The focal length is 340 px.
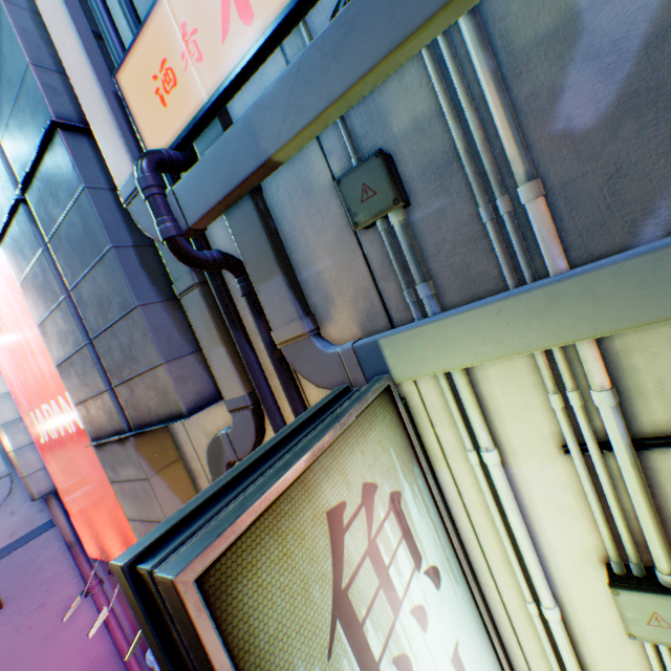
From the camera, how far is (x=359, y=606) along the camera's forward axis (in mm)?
1247

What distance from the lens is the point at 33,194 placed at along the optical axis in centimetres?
311

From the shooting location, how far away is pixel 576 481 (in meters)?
1.81

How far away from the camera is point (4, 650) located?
547 centimetres

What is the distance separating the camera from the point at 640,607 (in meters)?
1.66

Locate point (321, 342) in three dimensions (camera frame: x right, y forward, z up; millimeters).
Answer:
(-94, 2227, -45)

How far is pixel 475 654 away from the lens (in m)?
1.80

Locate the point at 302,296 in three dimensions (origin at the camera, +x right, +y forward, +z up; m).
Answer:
(-0.22, 2.27, 0.27)

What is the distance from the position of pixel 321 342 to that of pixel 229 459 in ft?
5.73

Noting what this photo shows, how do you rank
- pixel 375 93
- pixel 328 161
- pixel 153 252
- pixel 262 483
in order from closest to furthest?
pixel 262 483, pixel 375 93, pixel 328 161, pixel 153 252

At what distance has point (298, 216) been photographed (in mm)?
2260

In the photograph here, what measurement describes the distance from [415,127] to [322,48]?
1.88 feet

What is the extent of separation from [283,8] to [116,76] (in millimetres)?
1480

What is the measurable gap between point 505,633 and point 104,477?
5.04 meters

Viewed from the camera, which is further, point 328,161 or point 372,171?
point 328,161

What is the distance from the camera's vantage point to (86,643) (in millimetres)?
6230

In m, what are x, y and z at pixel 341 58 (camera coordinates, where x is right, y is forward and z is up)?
(0.03, 1.48, 1.23)

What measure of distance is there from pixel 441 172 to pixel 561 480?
5.88ft

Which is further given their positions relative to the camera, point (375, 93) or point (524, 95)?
point (375, 93)

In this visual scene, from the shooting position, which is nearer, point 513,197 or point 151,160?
point 513,197

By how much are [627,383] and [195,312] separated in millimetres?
2901

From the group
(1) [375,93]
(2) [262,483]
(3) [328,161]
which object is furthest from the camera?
(3) [328,161]

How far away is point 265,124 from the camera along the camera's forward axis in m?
1.76
